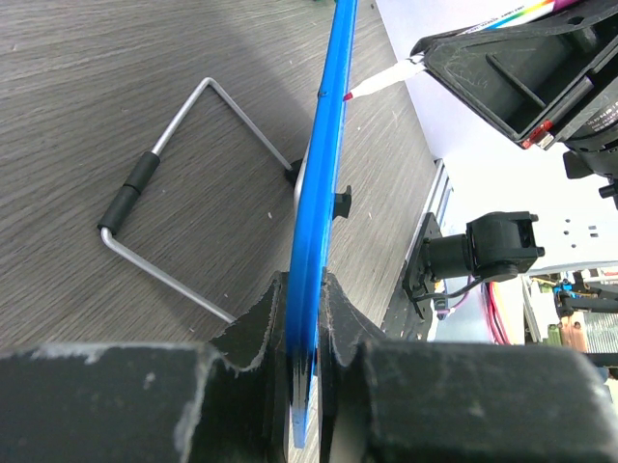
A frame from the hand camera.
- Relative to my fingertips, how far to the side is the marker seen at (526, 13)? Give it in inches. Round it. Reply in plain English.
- The lateral shift required before the jaws line up with the marker seen at (526, 13) is 5 in right.
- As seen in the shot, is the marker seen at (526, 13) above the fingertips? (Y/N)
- Y.
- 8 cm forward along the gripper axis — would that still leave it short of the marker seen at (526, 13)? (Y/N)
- Y
